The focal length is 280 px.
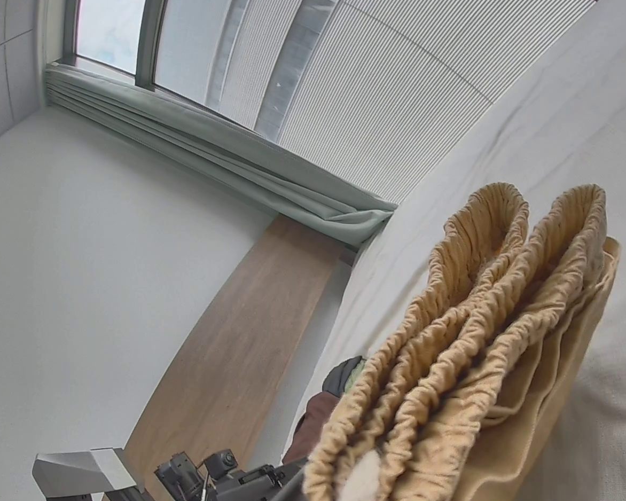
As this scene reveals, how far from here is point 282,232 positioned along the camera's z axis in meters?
1.427

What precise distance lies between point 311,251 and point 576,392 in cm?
129.3

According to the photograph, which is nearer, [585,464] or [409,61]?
[585,464]

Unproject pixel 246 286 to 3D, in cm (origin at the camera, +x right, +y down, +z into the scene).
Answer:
(-28.5, 14.4, 118.4)

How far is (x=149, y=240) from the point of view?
48.27 inches

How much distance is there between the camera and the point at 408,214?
98.7 centimetres

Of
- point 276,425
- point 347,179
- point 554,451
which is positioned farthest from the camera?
point 347,179

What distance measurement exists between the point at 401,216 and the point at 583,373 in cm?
96.0

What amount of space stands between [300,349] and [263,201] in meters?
0.739

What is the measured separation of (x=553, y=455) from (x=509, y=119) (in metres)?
0.763

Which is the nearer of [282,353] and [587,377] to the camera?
[587,377]

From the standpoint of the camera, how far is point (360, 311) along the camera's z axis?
0.841 metres

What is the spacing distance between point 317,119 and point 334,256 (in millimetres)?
657

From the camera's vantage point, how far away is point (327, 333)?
1.150 metres

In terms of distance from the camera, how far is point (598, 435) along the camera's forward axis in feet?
0.330

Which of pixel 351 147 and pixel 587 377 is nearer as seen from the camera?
pixel 587 377

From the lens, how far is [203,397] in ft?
2.790

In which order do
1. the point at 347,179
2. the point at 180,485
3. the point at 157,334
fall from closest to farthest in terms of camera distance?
the point at 180,485 → the point at 157,334 → the point at 347,179

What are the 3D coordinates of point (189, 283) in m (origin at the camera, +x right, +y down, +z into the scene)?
(-0.526, 0.122, 1.150)

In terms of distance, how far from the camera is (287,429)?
0.848 m

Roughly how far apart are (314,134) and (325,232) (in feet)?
1.522

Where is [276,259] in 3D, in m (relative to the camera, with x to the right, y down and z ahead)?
(-0.169, 0.039, 1.316)

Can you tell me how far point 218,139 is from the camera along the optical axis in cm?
133.0
